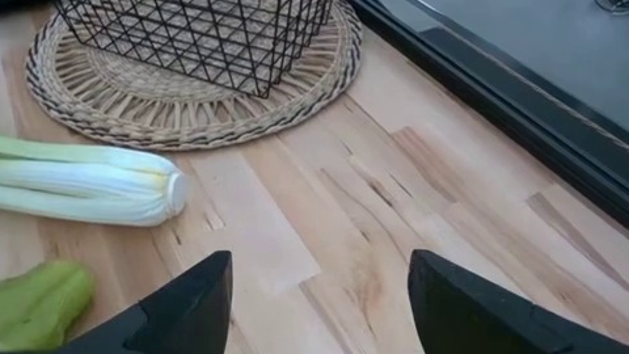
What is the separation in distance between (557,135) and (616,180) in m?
0.060

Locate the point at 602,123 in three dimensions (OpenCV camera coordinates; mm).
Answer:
(1166, -214, 1815)

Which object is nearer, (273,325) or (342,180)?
(273,325)

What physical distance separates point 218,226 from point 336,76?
0.218m

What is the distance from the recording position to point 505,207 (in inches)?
14.02

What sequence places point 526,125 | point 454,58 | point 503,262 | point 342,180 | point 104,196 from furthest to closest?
point 454,58
point 526,125
point 342,180
point 503,262
point 104,196

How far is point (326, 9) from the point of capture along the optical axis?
1.793ft

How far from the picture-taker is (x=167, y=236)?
31.8 centimetres

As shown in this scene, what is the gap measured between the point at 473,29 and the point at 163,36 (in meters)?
2.229

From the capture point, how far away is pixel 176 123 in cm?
40.1

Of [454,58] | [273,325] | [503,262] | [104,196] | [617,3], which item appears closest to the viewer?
[273,325]

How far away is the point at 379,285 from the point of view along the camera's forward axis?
11.87 inches

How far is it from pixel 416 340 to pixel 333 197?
0.128m

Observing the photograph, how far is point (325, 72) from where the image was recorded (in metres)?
0.462

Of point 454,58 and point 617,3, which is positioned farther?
point 617,3

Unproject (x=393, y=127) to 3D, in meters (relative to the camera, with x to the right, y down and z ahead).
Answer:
(0.075, -0.047, 0.416)

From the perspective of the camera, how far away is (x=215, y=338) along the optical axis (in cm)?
8.7

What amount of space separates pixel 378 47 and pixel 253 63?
0.149m

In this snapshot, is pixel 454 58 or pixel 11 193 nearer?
pixel 11 193

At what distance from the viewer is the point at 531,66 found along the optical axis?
2.149 metres

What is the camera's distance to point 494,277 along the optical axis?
1.022 ft

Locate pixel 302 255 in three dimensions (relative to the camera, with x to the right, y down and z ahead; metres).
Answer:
(-0.010, 0.058, 0.314)

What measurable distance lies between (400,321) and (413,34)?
34.1 cm
